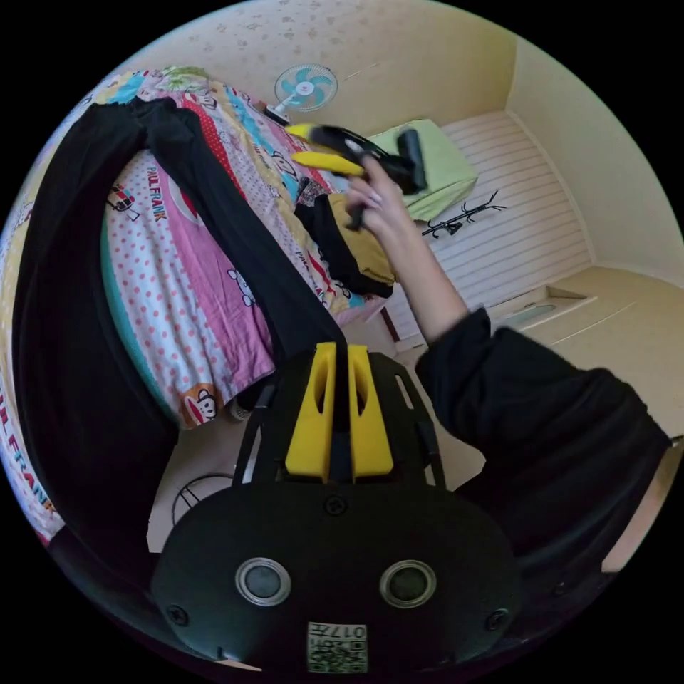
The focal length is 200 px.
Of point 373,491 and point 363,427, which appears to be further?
point 363,427

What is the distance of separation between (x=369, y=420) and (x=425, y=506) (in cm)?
3.9

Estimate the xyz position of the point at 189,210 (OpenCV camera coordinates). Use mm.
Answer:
(-255, -224, 214)

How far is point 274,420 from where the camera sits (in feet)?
0.245

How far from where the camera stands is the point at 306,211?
1.556 feet

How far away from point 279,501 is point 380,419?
0.048 meters

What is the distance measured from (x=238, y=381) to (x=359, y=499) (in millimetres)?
257

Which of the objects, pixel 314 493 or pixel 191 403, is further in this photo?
pixel 191 403

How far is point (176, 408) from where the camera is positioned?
0.559ft

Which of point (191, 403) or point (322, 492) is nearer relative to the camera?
point (322, 492)

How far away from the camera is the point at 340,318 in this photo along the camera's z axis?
531 millimetres

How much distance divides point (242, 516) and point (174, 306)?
0.252m

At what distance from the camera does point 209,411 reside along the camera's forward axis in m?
0.205

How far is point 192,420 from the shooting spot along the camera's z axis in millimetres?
188

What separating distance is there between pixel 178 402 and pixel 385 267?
53.9 centimetres

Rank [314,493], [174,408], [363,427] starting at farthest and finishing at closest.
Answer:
[174,408]
[363,427]
[314,493]

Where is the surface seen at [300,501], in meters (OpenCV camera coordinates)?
(-0.013, 0.043, 0.046)

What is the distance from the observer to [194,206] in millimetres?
222

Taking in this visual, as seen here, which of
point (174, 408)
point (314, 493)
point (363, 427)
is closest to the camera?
point (314, 493)

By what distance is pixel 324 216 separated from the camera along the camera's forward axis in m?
0.468

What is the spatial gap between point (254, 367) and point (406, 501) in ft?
0.918

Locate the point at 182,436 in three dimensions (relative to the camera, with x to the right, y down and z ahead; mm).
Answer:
(-532, 282, 477)

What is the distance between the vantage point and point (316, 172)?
673 mm
